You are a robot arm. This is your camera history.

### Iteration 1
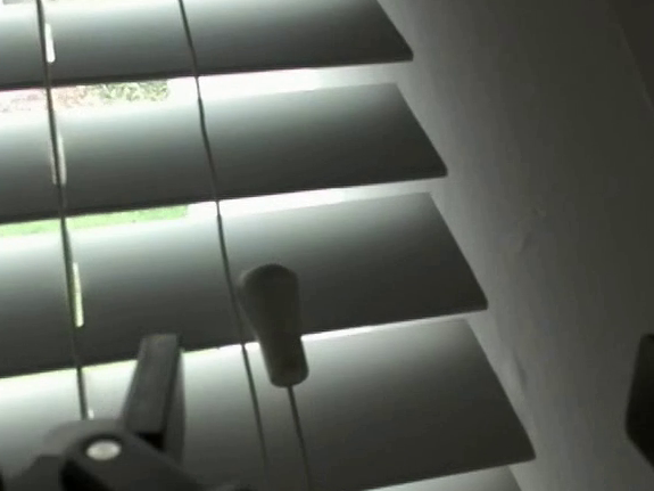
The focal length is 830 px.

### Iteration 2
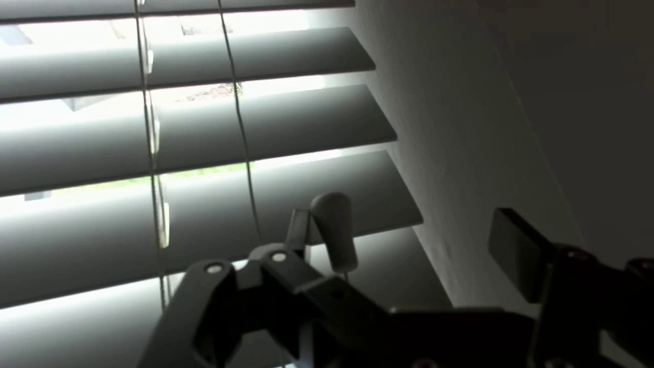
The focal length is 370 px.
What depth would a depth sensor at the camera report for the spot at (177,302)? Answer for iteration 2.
0.097 metres.
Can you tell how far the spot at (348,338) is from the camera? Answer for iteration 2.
0.080 metres.
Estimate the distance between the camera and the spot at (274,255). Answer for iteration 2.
0.119 metres.
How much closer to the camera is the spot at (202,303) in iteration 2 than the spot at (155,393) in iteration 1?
0.035 metres.
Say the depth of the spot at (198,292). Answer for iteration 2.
0.100 metres.
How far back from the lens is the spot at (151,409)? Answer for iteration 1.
0.126 metres.
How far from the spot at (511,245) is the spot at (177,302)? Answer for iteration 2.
0.119 metres.
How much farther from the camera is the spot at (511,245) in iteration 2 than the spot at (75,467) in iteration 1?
0.037 metres.
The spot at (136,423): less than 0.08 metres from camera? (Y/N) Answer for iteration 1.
N.
